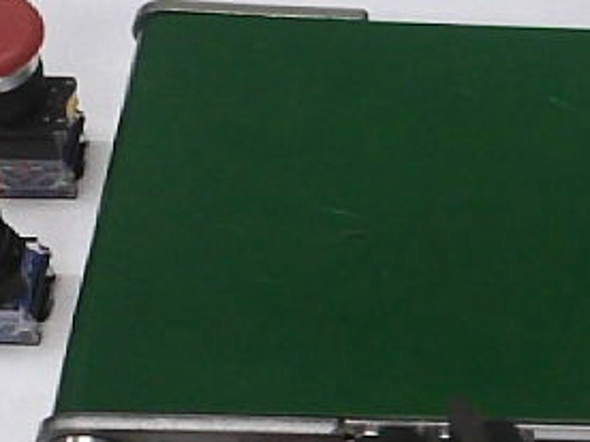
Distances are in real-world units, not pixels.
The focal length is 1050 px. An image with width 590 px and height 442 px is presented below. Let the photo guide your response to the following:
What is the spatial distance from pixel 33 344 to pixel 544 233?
0.594 ft

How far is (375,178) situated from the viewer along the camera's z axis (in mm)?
327

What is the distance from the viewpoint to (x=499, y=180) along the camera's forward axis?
32.4 centimetres

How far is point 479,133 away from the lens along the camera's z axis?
0.334m

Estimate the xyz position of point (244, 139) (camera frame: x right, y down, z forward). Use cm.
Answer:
(-1.6, -2.6, 33.9)

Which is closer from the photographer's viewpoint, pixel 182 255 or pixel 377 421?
pixel 377 421

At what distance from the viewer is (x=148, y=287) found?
309 millimetres

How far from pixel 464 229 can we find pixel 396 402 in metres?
0.061

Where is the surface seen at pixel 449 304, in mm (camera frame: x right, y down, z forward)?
(44, 24, 299)

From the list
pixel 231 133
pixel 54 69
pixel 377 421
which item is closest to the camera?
pixel 377 421

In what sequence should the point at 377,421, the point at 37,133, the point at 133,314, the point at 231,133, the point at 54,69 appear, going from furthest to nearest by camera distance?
the point at 54,69 > the point at 37,133 > the point at 231,133 > the point at 133,314 > the point at 377,421

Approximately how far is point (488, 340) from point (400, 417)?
0.113 feet

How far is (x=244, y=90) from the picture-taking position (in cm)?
35.0

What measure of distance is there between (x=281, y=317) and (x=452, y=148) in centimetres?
8.0

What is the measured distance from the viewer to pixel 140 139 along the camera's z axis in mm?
341

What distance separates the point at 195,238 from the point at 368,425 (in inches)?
3.14

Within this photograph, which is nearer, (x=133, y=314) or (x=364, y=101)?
(x=133, y=314)

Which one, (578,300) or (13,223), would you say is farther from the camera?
(13,223)

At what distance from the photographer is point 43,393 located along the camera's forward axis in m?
0.367

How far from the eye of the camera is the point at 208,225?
1.051ft

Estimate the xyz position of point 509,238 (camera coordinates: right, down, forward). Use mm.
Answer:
(64, 5, 311)

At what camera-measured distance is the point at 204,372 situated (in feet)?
0.956

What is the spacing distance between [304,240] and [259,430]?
0.204ft
